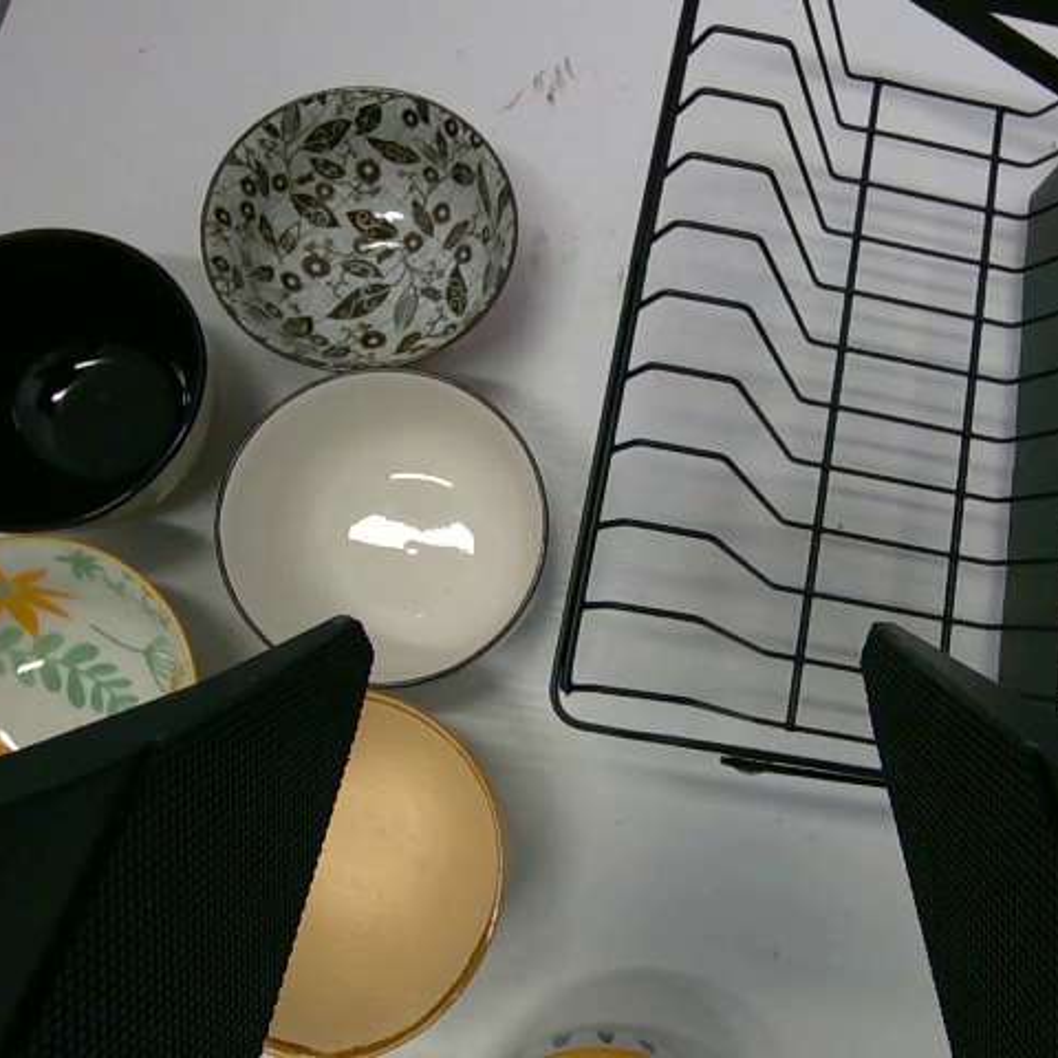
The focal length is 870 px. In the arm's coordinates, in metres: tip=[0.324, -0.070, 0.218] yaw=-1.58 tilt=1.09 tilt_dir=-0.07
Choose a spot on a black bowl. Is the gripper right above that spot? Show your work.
Black bowl: at (73, 358)
Where the gripper would land: (583, 683)
Offset right in the picture ≈ -0.209 m
Offset up in the picture ≈ 0.127 m
Picture right, in the arm's axes = (cos(yaw), sin(yaw)) = (cos(-1.58), sin(-1.58)) = (-0.009, -1.000)
Picture up, in the arm's axes = (-sin(yaw), cos(yaw)) = (1.000, -0.009)
Move = offset right × picture right + offset up × picture up = -0.209 × (-0.009, -1.000) + 0.127 × (1.000, -0.009) = (0.129, 0.208) m
Target = tip + move = (0.324, -0.070) + (0.129, 0.208) = (0.453, 0.138) m
Length of the move = √(0.129² + 0.208²) = 0.245 m
Lined up (within 0.02 m)? 0.245 ≥ 0.02, so no
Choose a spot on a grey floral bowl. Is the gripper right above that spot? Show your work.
Grey floral bowl: at (358, 236)
Where the gripper would land: (583, 683)
Offset right in the picture ≈ -0.103 m
Offset up in the picture ≈ 0.190 m
Picture right, in the arm's axes = (cos(yaw), sin(yaw)) = (cos(-1.58), sin(-1.58)) = (-0.009, -1.000)
Picture up, in the arm's axes = (-sin(yaw), cos(yaw)) = (1.000, -0.009)
Move = offset right × picture right + offset up × picture up = -0.103 × (-0.009, -1.000) + 0.190 × (1.000, -0.009) = (0.191, 0.101) m
Target = tip + move = (0.324, -0.070) + (0.191, 0.101) = (0.515, 0.031) m
Length of the move = √(0.191² + 0.101²) = 0.216 m
Lined up (within 0.02 m)? 0.216 ≥ 0.02, so no
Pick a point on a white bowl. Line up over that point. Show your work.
White bowl: at (382, 501)
Where the gripper would land: (583, 683)
Offset right in the picture ≈ -0.083 m
Offset up in the picture ≈ 0.070 m
Picture right, in the arm's axes = (cos(yaw), sin(yaw)) = (cos(-1.58), sin(-1.58)) = (-0.009, -1.000)
Picture up, in the arm's axes = (-sin(yaw), cos(yaw)) = (1.000, -0.009)
Move = offset right × picture right + offset up × picture up = -0.083 × (-0.009, -1.000) + 0.070 × (1.000, -0.009) = (0.071, 0.082) m
Target = tip + move = (0.324, -0.070) + (0.071, 0.082) = (0.395, 0.012) m
Length of the move = √(0.071² + 0.082²) = 0.108 m
Already lined up (within 0.02 m)? 0.108 ≥ 0.02, so no
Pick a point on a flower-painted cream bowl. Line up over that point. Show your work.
Flower-painted cream bowl: at (60, 638)
Where the gripper would land: (583, 683)
Offset right in the picture ≈ -0.203 m
Offset up in the picture ≈ 0.014 m
Picture right, in the arm's axes = (cos(yaw), sin(yaw)) = (cos(-1.58), sin(-1.58)) = (-0.009, -1.000)
Picture up, in the arm's axes = (-sin(yaw), cos(yaw)) = (1.000, -0.009)
Move = offset right × picture right + offset up × picture up = -0.203 × (-0.009, -1.000) + 0.014 × (1.000, -0.009) = (0.016, 0.203) m
Target = tip + move = (0.324, -0.070) + (0.016, 0.203) = (0.340, 0.133) m
Length of the move = √(0.016² + 0.203²) = 0.204 m
Already lined up (within 0.02 m)? 0.204 ≥ 0.02, so no
